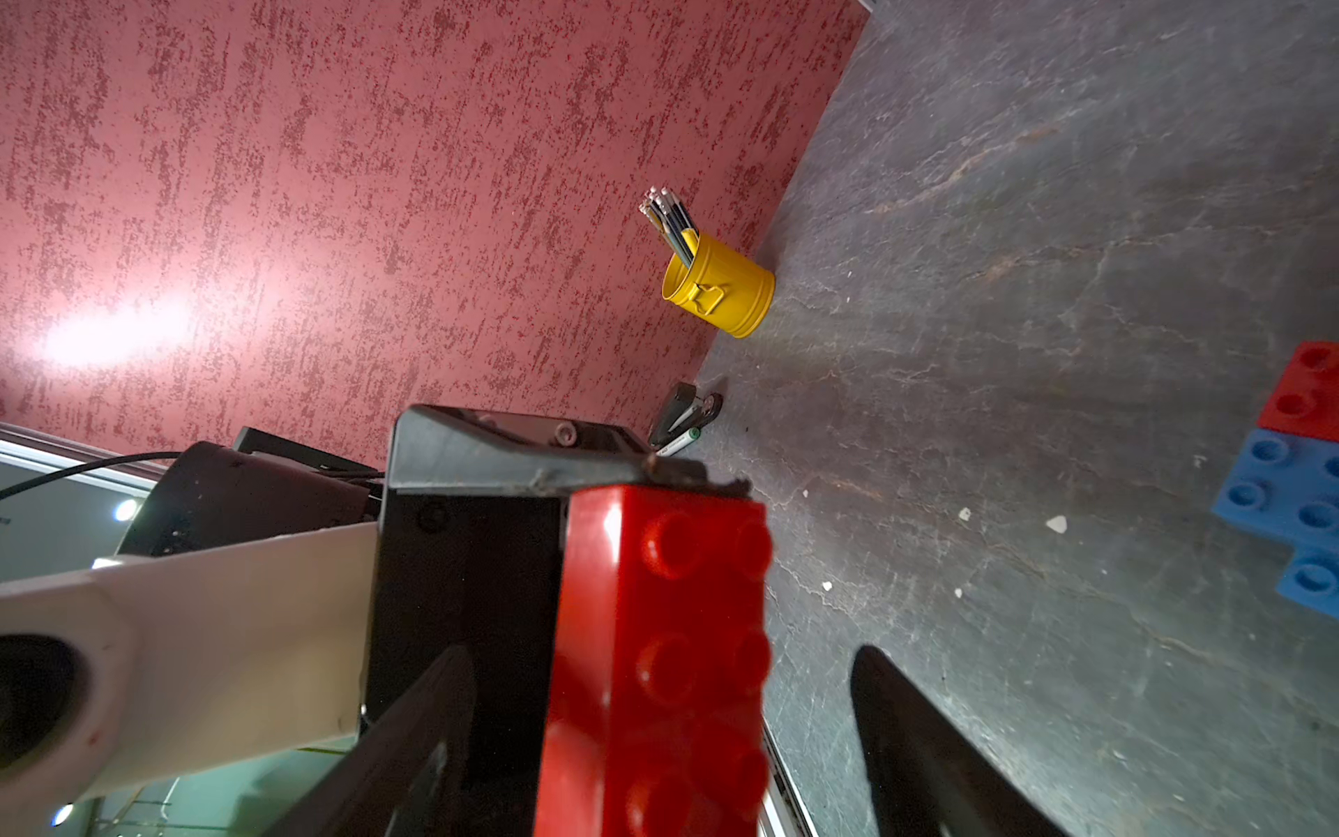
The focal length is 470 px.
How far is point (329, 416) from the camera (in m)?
0.704
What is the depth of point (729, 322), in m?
0.598
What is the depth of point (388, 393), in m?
0.709
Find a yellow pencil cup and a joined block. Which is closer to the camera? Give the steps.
Yellow pencil cup: pixel (727, 289), depth ≈ 56.7 cm
Joined block: pixel (653, 765), depth ≈ 6.6 cm
Depths: 6.6 < 56.7
Closer: joined block
